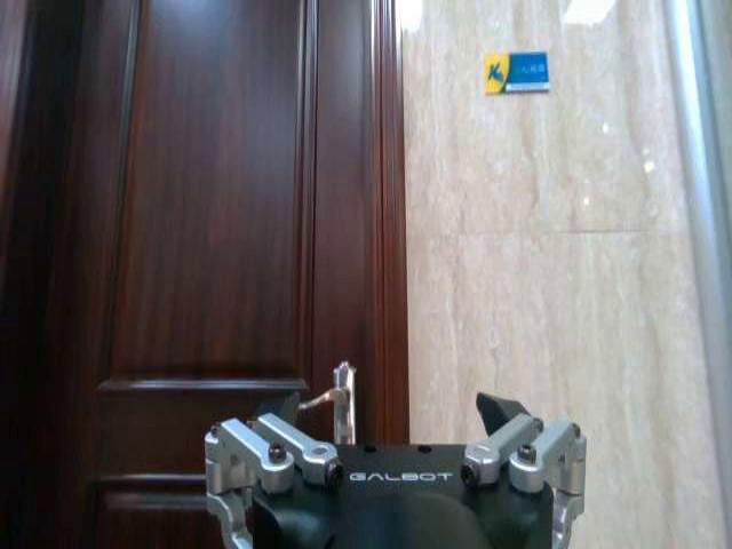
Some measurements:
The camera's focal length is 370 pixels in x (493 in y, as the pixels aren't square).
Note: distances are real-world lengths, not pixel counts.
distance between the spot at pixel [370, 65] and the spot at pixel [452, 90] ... 6 inches
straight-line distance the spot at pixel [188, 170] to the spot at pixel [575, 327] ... 32 inches
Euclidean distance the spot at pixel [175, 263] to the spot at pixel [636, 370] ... 35 inches
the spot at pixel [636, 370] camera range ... 24 inches
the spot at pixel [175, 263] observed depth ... 31 inches
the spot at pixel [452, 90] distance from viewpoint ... 28 inches
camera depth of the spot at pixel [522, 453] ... 5 inches
